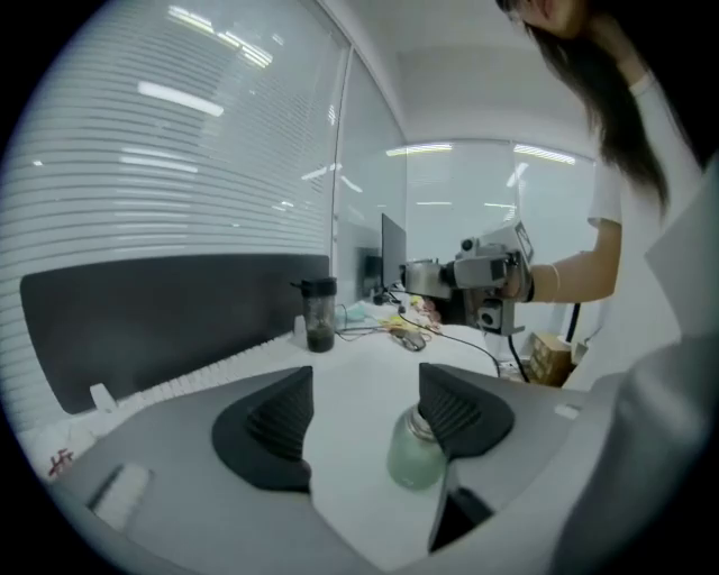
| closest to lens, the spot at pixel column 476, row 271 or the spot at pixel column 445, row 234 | the spot at pixel column 476, row 271 |
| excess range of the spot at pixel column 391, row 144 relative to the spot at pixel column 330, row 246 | 19 inches |
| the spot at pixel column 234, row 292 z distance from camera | 13 inches |
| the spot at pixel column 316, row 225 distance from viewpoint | 23 inches |
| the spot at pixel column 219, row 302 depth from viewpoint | 12 inches |
